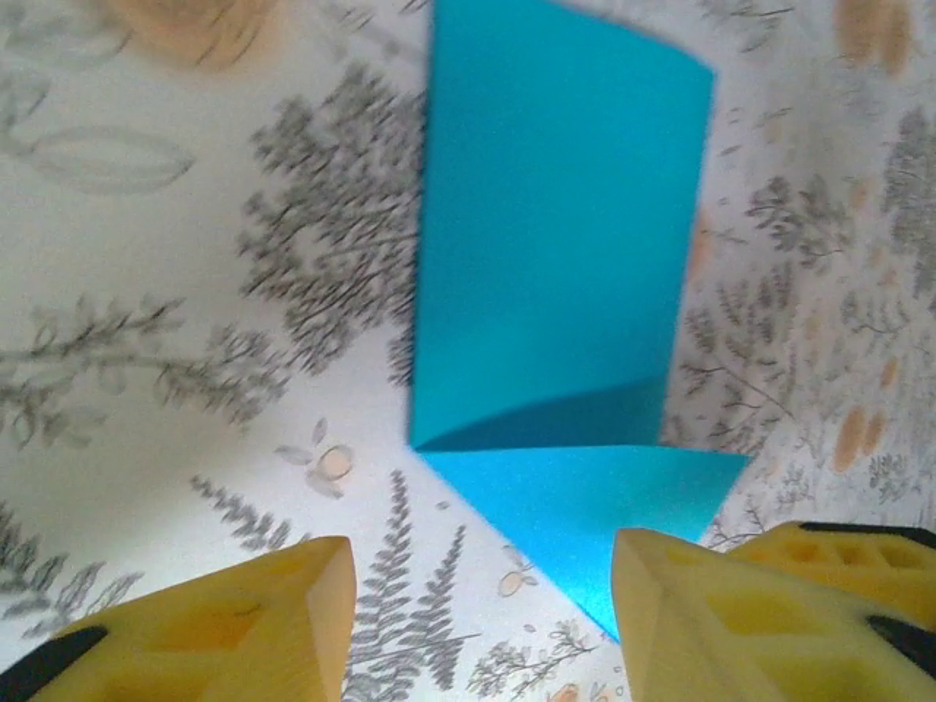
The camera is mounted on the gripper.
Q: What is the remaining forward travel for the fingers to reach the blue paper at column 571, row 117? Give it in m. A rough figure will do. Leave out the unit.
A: 0.08
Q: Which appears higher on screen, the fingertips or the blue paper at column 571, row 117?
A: the blue paper at column 571, row 117
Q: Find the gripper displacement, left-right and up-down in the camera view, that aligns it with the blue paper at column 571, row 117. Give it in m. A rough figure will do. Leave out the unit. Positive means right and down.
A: +0.02, -0.06
